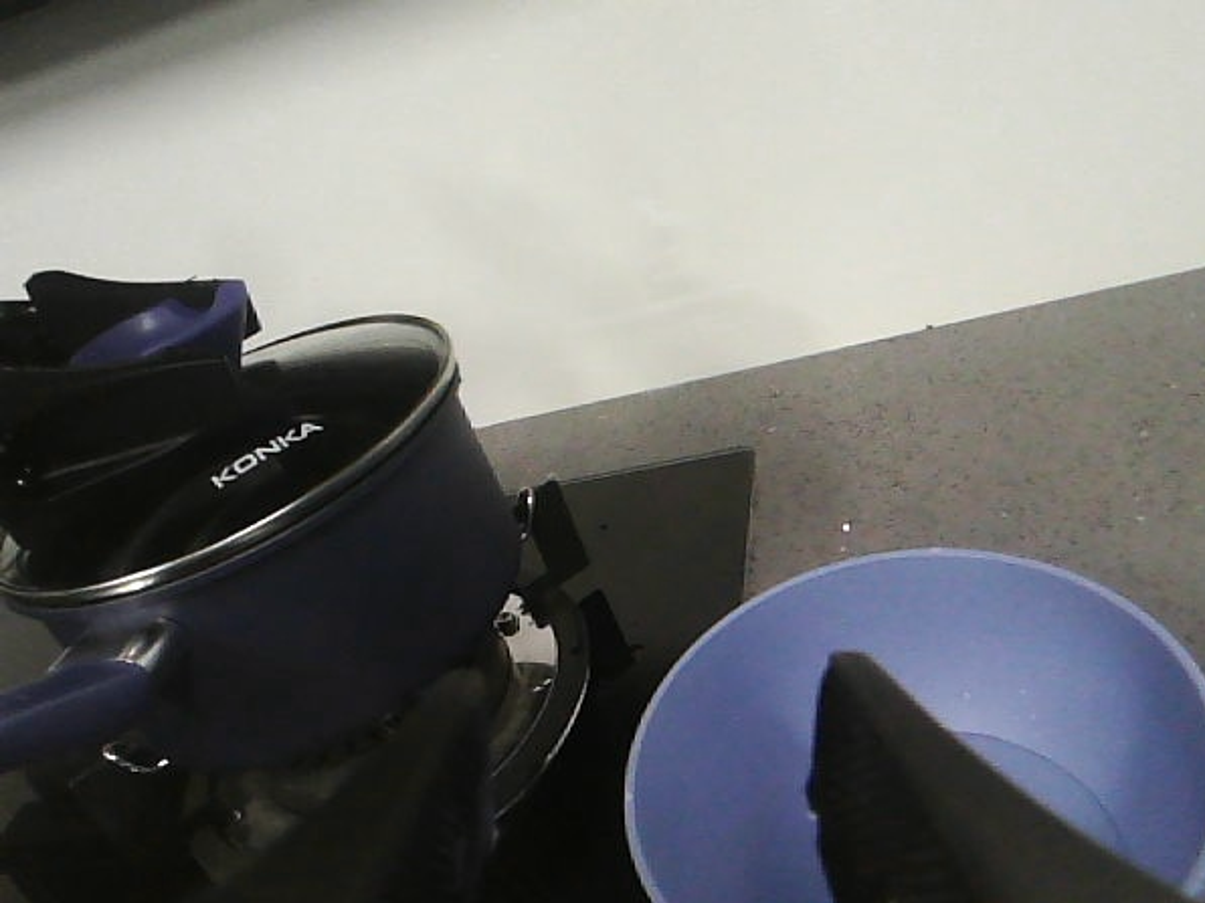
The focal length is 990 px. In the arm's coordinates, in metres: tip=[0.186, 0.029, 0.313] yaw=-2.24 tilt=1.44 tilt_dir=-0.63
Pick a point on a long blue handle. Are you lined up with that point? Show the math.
Long blue handle: pixel (77, 706)
Going straight down, the gripper lands: below the picture
Offset right in the picture ≈ -0.183 m
Offset up in the picture ≈ 0.125 m
Picture right, in the arm's axes = (cos(yaw), sin(yaw)) = (cos(-2.24), sin(-2.24)) = (-0.620, -0.784)
Picture up, in the arm's axes = (-sin(yaw), cos(yaw)) = (0.784, -0.620)
Move = offset right × picture right + offset up × picture up = -0.183 × (-0.620, -0.784) + 0.125 × (0.784, -0.620) = (0.211, 0.066) m
Target = tip + move = (0.186, 0.029) + (0.211, 0.066) = (0.397, 0.095) m
Length of the move = √(0.211² + 0.066²) = 0.221 m
Lined up (within 0.02 m)? 0.221 ≥ 0.02, so no
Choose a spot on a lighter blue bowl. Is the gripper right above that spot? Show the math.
Lighter blue bowl: pixel (1036, 661)
Going straight down, the gripper lands: below the picture
Offset right in the picture ≈ 0.075 m
Offset up in the picture ≈ 0.147 m
Picture right, in the arm's axes = (cos(yaw), sin(yaw)) = (cos(-2.24), sin(-2.24)) = (-0.620, -0.784)
Picture up, in the arm's axes = (-sin(yaw), cos(yaw)) = (0.784, -0.620)
Move = offset right × picture right + offset up × picture up = 0.075 × (-0.620, -0.784) + 0.147 × (0.784, -0.620) = (0.069, -0.150) m
Target = tip + move = (0.186, 0.029) + (0.069, -0.150) = (0.255, -0.121) m
Length of the move = √(0.069² + (-0.150)²) = 0.165 m
Lined up (within 0.02 m)? 0.165 ≥ 0.02, so no
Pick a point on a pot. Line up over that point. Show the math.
Pot: pixel (280, 570)
Going straight down, the gripper lands: below the picture
Offset right in the picture ≈ -0.133 m
Offset up in the picture ≈ 0.161 m
Picture right, in the arm's axes = (cos(yaw), sin(yaw)) = (cos(-2.24), sin(-2.24)) = (-0.620, -0.784)
Picture up, in the arm's axes = (-sin(yaw), cos(yaw)) = (0.784, -0.620)
Move = offset right × picture right + offset up × picture up = -0.133 × (-0.620, -0.784) + 0.161 × (0.784, -0.620) = (0.209, 0.004) m
Target = tip + move = (0.186, 0.029) + (0.209, 0.004) = (0.395, 0.033) m
Length of the move = √(0.209² + 0.004²) = 0.209 m
Lined up before moving (within 0.02 m)? 0.209 ≥ 0.02, so no
